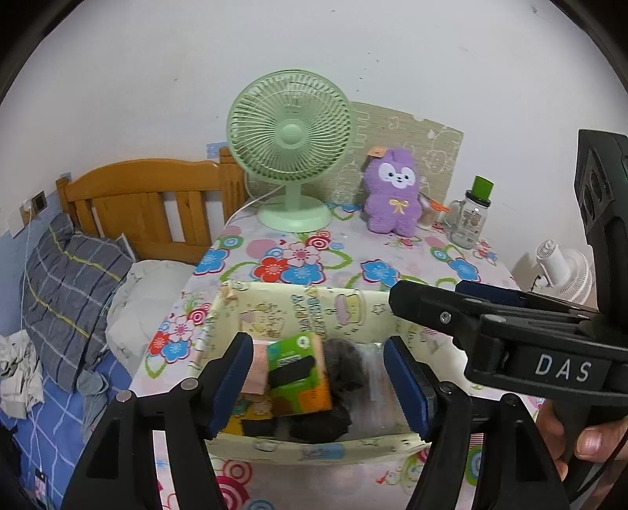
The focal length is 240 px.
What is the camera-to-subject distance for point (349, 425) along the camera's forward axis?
0.200 m

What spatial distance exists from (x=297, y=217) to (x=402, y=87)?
0.426 m

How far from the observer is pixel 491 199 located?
0.585 meters

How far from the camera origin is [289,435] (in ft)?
0.638

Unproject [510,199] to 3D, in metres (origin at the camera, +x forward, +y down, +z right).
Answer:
(0.571, -0.245, 0.634)

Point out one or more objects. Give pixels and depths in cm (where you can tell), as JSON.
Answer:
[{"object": "cream cartoon-print fabric bin", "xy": [310, 308], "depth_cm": 24.5}, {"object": "pink pack", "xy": [257, 373], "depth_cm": 20.6}, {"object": "plaid pillow", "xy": [67, 283]}, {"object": "purple plush toy", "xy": [393, 192], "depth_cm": 50.1}, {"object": "green desk fan", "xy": [291, 157], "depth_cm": 36.7}, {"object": "green lid", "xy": [482, 189], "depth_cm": 44.8}]

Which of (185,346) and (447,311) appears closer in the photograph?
(447,311)

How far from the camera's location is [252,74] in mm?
427

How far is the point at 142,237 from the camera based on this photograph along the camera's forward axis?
71.1 centimetres

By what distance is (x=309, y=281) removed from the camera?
0.391 m

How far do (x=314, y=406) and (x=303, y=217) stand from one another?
0.413 metres

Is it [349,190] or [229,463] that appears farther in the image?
[349,190]

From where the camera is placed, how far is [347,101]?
12.80 inches

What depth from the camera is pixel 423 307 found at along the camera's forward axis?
0.330 feet

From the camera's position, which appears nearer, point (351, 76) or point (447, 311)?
point (447, 311)

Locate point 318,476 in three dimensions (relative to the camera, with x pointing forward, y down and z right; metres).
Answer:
(0.173, 0.195, 0.001)

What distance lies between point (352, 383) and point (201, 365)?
0.139 metres

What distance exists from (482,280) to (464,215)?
0.558ft
